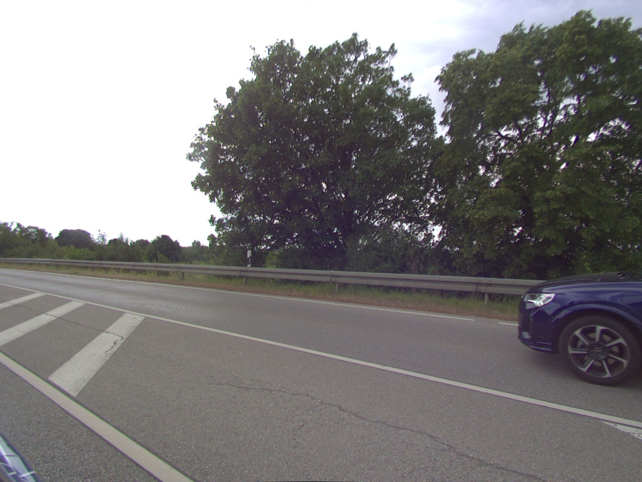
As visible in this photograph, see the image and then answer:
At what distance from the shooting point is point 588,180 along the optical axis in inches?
414

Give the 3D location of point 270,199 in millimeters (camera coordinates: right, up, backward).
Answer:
(-1989, 1585, -15565)

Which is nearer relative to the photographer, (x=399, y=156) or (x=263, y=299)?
(x=263, y=299)

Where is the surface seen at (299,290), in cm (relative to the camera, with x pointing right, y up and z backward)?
(-65, -143, -1195)

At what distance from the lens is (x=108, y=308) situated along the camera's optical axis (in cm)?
953

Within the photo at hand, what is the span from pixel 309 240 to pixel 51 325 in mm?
10118

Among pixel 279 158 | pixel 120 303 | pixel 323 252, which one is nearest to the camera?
pixel 120 303

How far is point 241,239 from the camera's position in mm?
17601

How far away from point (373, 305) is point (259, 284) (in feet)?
16.7

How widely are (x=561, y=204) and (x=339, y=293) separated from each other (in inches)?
240

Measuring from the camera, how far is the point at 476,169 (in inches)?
525

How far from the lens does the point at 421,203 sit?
16674 mm

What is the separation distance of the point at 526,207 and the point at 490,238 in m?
1.55

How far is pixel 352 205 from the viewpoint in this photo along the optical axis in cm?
1481

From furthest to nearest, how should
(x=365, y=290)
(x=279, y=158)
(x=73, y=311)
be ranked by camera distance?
(x=279, y=158) > (x=365, y=290) > (x=73, y=311)

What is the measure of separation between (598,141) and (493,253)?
4613 mm

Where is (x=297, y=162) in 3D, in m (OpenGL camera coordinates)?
(-0.89, 2.84, -14.83)

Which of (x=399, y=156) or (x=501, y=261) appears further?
(x=399, y=156)

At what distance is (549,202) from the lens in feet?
35.2

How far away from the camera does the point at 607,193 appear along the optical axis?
1029 centimetres

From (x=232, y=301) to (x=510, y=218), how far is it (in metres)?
7.90

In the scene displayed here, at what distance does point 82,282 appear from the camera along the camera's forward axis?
17.0 meters

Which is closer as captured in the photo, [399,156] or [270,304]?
[270,304]
